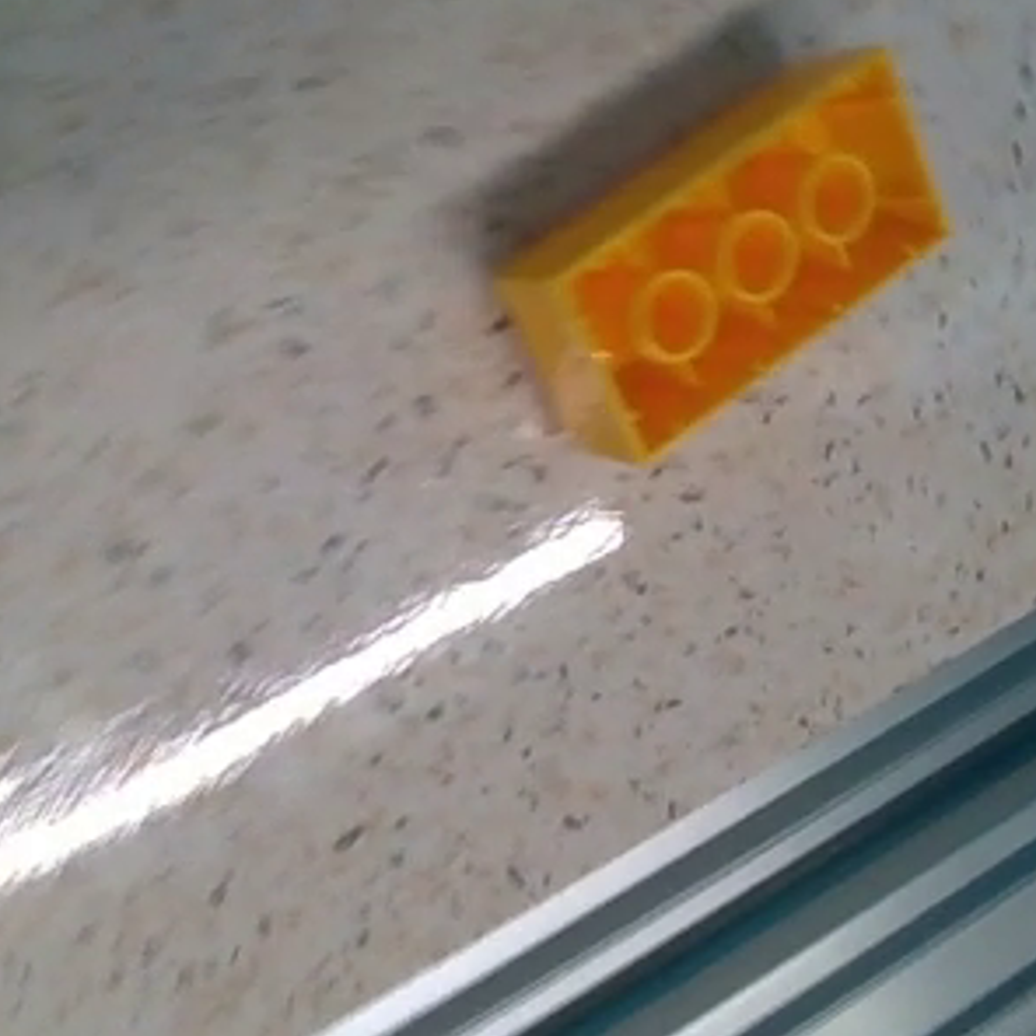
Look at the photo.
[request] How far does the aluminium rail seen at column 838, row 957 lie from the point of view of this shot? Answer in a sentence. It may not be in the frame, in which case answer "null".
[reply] The aluminium rail seen at column 838, row 957 sits about 27.4 cm away.
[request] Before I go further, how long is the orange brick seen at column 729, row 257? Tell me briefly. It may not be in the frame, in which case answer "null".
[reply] 6.8 cm or so.
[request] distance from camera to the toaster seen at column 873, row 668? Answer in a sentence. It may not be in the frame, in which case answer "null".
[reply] null
